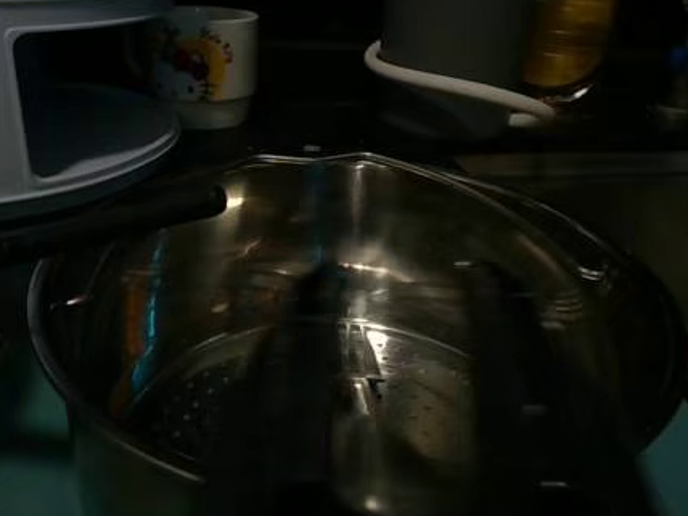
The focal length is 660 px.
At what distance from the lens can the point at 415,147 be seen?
48.6 cm

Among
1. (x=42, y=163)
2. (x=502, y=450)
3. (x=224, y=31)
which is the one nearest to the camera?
(x=502, y=450)

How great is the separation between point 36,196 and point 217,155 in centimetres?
13.2

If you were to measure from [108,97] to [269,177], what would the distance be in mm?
319

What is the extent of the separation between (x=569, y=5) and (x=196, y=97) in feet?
1.04

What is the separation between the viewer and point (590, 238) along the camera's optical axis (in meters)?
0.18

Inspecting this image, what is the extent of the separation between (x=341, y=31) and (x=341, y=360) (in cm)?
51.7

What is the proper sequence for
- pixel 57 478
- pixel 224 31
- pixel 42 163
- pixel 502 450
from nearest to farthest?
1. pixel 502 450
2. pixel 57 478
3. pixel 42 163
4. pixel 224 31

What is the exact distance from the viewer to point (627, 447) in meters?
0.08

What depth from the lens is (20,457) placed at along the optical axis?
0.17m

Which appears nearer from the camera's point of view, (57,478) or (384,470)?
(384,470)

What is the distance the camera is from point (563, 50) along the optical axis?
1.825 ft

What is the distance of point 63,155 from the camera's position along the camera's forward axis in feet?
1.23

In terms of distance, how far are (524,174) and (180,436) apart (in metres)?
0.42

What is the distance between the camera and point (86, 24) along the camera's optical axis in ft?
1.07

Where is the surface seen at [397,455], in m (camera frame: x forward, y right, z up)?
(0.095, 0.008, -0.028)

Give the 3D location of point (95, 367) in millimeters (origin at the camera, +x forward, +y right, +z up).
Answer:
(158, -58, -25)

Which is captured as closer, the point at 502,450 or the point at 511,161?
the point at 502,450

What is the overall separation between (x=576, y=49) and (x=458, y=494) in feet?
1.83

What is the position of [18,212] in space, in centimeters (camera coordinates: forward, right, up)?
(33.9, -16.6, 2.3)

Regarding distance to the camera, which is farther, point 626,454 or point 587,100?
point 587,100

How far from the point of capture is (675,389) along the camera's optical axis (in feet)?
0.39

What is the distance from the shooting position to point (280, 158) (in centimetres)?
20.8
